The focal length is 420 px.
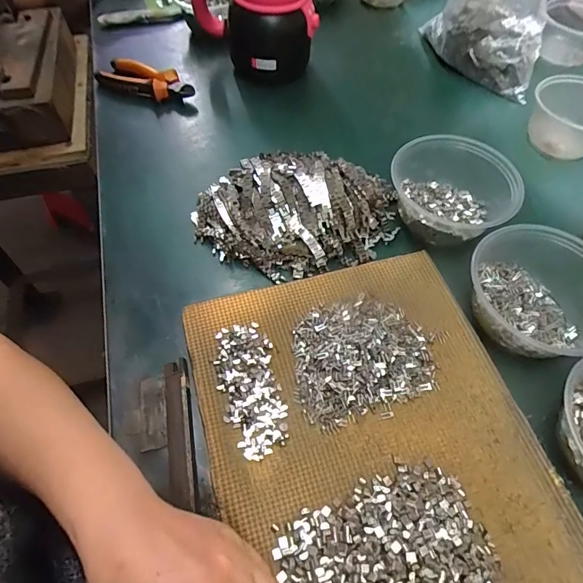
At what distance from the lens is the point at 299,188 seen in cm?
43.8

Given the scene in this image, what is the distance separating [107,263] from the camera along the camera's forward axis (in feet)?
1.46

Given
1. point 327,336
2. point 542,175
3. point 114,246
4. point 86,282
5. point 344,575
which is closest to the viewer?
point 344,575

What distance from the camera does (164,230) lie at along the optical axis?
469 mm

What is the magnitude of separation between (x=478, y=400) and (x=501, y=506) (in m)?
0.08

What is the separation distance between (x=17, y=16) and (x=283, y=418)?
678 mm

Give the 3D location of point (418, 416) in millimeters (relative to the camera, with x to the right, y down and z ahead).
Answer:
(109, 107, 363)

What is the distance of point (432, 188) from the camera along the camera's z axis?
0.50 metres

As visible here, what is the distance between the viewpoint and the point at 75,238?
3.947 feet

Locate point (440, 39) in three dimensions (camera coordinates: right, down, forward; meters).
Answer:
(0.223, -0.378, 0.635)

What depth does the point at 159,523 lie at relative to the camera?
252mm

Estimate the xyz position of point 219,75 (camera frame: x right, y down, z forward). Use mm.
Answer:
(-111, -332, 650)

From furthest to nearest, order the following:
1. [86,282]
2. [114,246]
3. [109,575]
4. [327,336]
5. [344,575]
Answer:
[86,282] > [114,246] > [327,336] > [344,575] > [109,575]

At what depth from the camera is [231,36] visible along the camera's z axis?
615 millimetres

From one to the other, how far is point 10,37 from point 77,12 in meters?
0.28

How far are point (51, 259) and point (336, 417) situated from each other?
3.676 ft

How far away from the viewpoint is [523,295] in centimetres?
41.7

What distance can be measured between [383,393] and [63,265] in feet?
3.67

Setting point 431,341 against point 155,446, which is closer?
point 155,446

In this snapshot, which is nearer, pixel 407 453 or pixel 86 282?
pixel 407 453

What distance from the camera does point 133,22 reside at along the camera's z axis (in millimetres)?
682

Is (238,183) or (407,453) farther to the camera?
(238,183)

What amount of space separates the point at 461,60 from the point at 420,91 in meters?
0.10
